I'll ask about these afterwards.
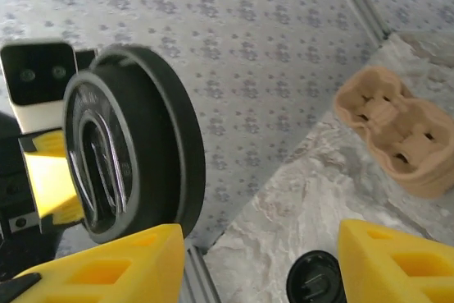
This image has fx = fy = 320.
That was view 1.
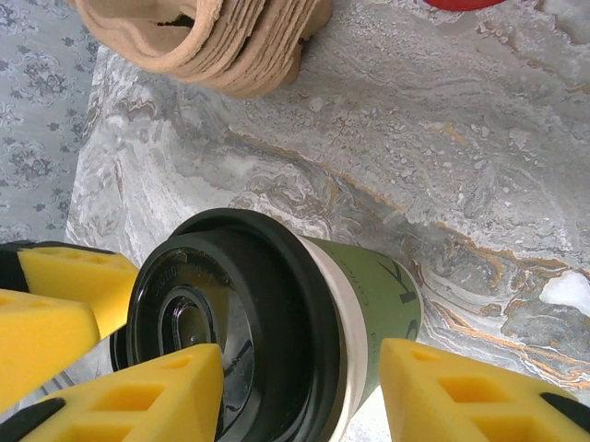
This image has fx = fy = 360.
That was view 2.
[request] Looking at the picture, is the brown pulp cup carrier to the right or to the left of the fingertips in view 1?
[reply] right
